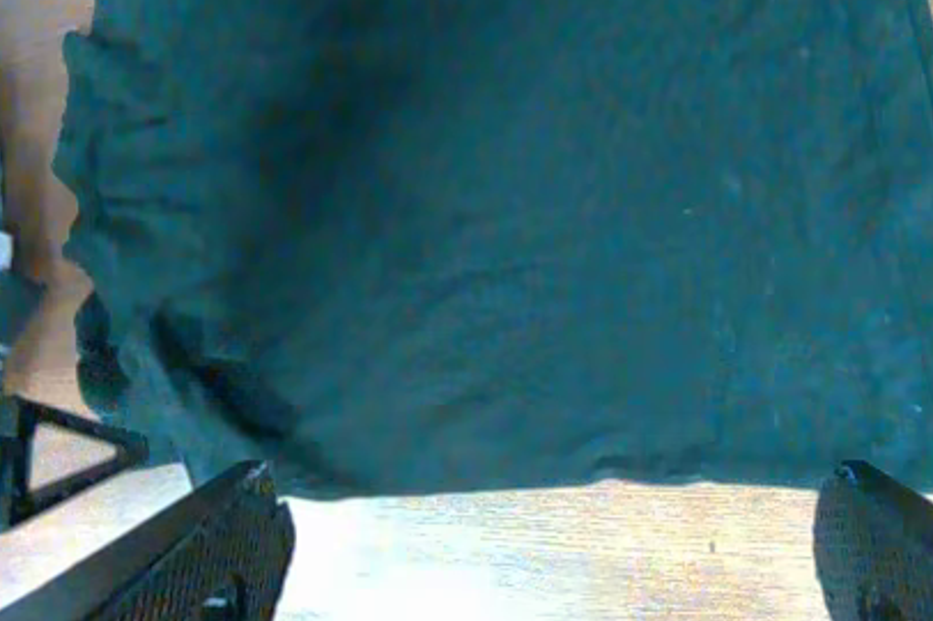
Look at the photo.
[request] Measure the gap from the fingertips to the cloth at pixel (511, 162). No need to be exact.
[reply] 314 mm
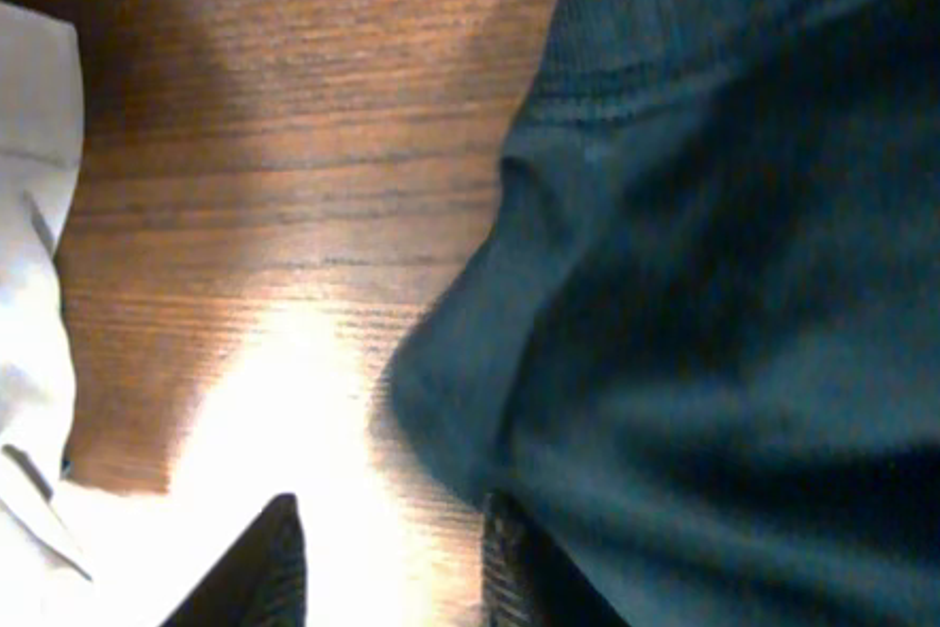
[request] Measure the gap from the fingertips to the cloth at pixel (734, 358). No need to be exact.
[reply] 67 mm
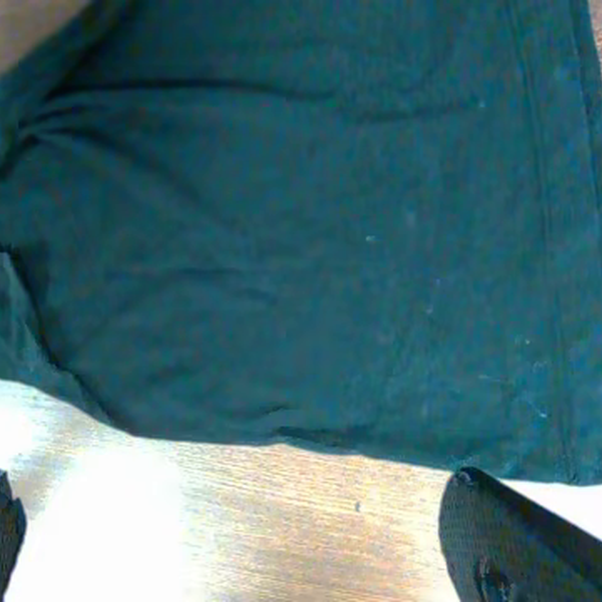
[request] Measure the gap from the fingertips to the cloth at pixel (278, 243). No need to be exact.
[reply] 253 mm
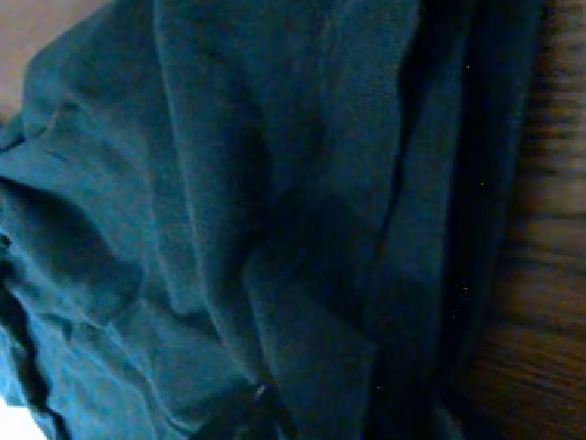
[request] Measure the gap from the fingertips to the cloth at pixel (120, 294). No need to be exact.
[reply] 129 mm
